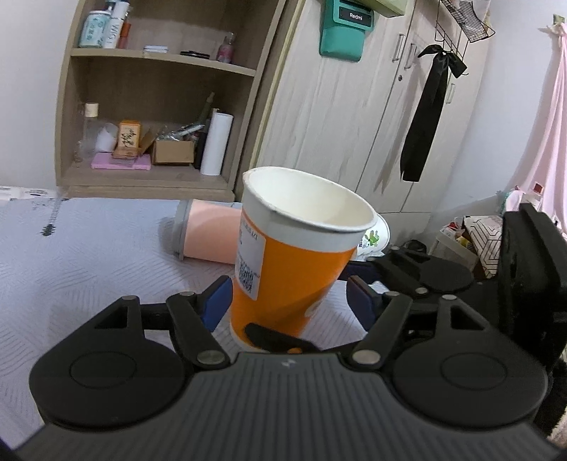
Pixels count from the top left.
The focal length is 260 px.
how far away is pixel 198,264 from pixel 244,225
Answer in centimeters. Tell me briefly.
The distance of pixel 244,225 from pixel 198,264 is about 15 centimeters.
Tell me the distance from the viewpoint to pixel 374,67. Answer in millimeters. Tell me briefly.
The distance from the camera to pixel 374,67 is 638 millimeters.
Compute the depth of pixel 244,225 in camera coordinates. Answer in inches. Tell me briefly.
The distance from the camera to pixel 244,225 is 6 inches.
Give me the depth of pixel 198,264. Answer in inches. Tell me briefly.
The distance from the camera to pixel 198,264 is 10 inches.
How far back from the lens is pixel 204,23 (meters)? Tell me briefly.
The range from the camera to pixel 204,23 is 0.64 meters.
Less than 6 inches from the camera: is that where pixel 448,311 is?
Yes
